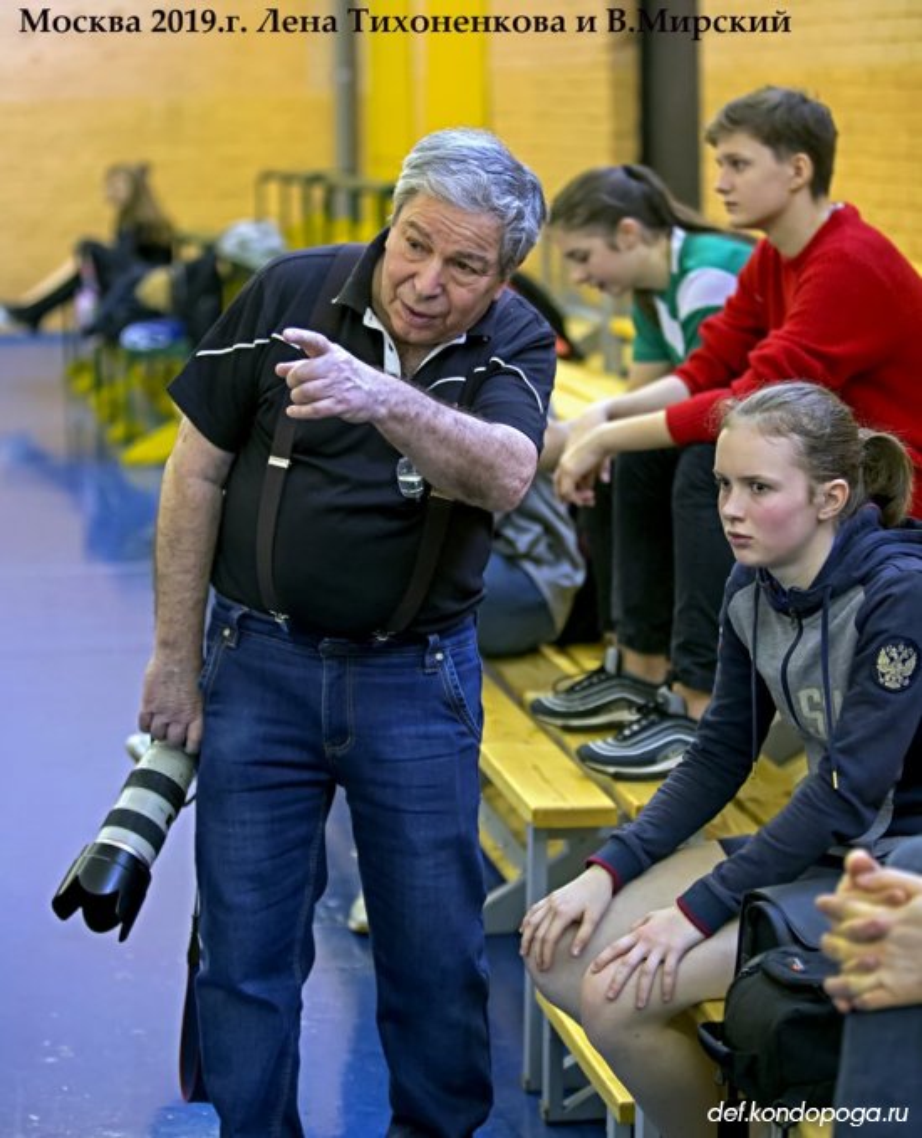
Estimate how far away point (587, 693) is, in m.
3.932
